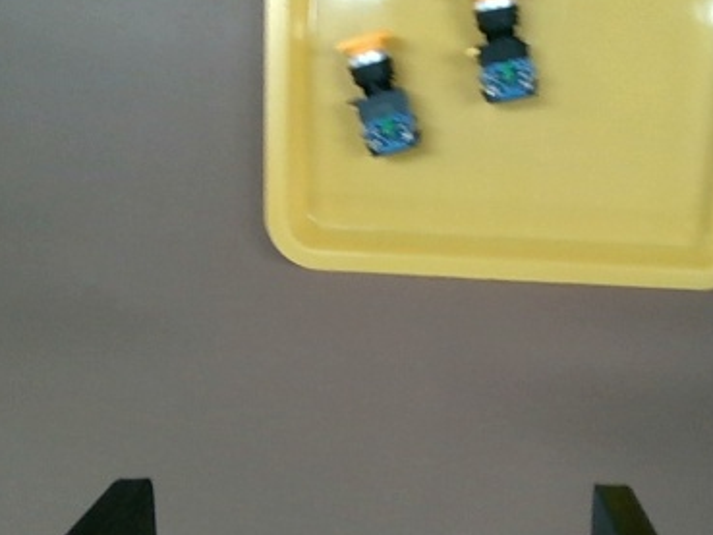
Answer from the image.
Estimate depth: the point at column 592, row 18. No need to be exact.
Approximately 48 cm
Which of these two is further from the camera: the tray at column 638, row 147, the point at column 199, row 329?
The point at column 199, row 329
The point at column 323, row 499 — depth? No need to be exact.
Approximately 59 cm
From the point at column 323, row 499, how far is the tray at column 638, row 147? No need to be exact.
Approximately 35 cm
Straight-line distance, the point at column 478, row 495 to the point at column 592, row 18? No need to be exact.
Approximately 36 cm
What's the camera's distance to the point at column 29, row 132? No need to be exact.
Approximately 56 cm
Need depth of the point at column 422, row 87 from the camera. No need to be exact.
Approximately 51 cm
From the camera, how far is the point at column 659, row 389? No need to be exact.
Approximately 53 cm
